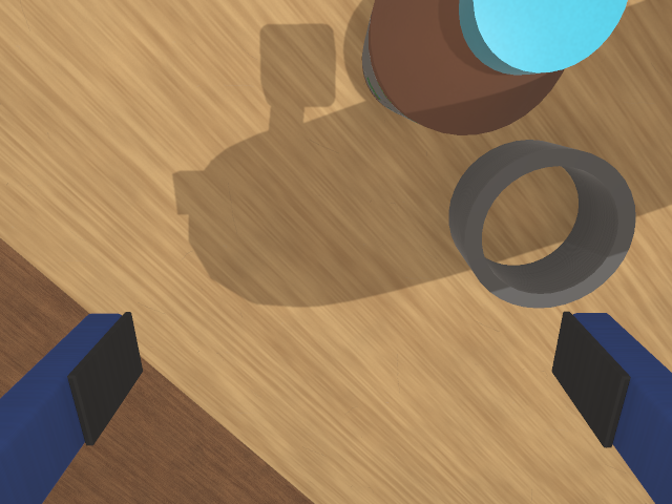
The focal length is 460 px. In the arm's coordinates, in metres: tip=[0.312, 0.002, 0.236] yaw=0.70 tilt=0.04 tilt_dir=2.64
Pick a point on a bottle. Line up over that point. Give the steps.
Bottle: at (498, 36)
Spot straight below the gripper: (350, 169)
Gap right in the picture: about 0.031 m
Gap up in the picture: about 0.058 m
Picture right, in the arm's axes = (cos(yaw), sin(yaw)) = (cos(0.70), sin(0.70)) = (0.765, 0.644)
Picture up, in the arm's axes = (-sin(yaw), cos(yaw)) = (-0.644, 0.765)
Move = gap right * picture right + gap up * picture up = 0.031 * (0.765, 0.644) + 0.058 * (-0.644, 0.765) = (-0.014, 0.064) m
Goal = tip + move = (0.312, 0.002) + (-0.014, 0.064) = (0.298, 0.066) m
Distance to move = sqrt((-0.014)^2 + 0.064^2) = 0.066 m
Already lined up (within 0.02 m)? 0.066 >= 0.02, so no
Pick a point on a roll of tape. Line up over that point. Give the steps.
Roll of tape: at (583, 245)
Spot straight below the gripper: (350, 169)
Gap right in the picture: about 0.148 m
Gap up in the picture: about -0.045 m
Picture right, in the arm's axes = (cos(yaw), sin(yaw)) = (cos(0.70), sin(0.70)) = (0.765, 0.644)
Picture up, in the arm's axes = (-sin(yaw), cos(yaw)) = (-0.644, 0.765)
Move = gap right * picture right + gap up * picture up = 0.148 * (0.765, 0.644) + (-0.045) * (-0.644, 0.765) = (0.142, 0.061) m
Goal = tip + move = (0.312, 0.002) + (0.142, 0.061) = (0.454, 0.063) m
Distance to move = sqrt(0.142^2 + 0.061^2) = 0.155 m
Already lined up (within 0.02 m)? 0.155 >= 0.02, so no
